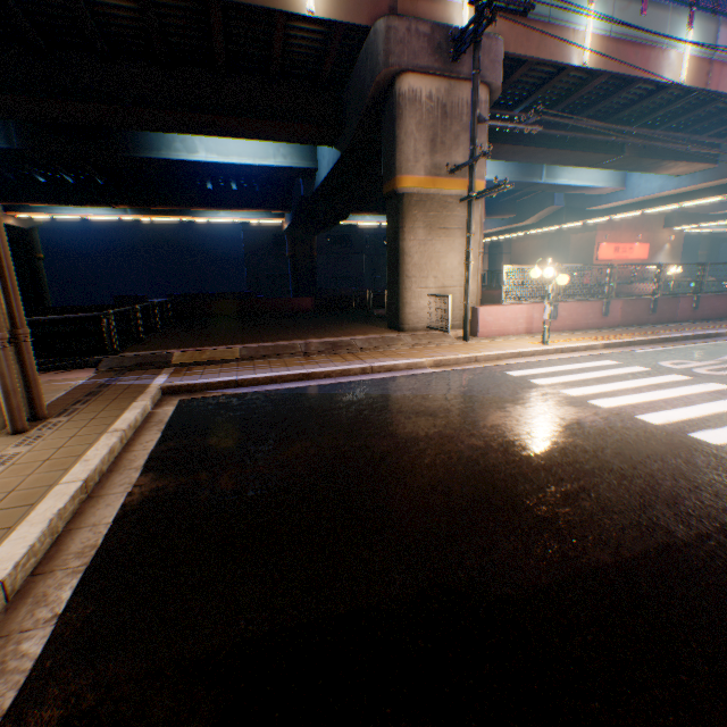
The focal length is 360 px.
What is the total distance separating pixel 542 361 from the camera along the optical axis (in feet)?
30.7

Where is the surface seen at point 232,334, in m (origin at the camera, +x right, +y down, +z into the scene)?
(-4.70, -1.04, 13.01)

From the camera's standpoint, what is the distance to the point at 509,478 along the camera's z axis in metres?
3.98

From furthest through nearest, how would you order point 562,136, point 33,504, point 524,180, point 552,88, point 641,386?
point 524,180 → point 562,136 → point 552,88 → point 641,386 → point 33,504

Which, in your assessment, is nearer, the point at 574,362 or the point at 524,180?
the point at 574,362

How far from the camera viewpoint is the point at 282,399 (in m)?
6.89

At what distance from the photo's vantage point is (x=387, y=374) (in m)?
8.45

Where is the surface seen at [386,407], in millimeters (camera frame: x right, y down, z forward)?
(404, 759, 6312)

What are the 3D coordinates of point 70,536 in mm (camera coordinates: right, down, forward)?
(-2579, 1527, 3205)

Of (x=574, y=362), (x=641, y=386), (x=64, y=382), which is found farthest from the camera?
(x=574, y=362)

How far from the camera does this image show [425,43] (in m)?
10.7

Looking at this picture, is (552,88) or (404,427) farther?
(552,88)

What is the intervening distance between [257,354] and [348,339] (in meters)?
2.72

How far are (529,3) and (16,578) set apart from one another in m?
14.6

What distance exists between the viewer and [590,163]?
19688 millimetres

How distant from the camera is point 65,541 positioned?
3148 mm

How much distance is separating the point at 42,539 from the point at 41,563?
0.62 feet

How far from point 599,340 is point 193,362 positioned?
11493 millimetres

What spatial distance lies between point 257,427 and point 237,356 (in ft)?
14.6

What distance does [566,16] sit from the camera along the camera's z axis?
12664 millimetres

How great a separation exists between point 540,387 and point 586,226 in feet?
122

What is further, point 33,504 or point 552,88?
point 552,88

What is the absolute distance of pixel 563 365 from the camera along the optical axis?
894cm
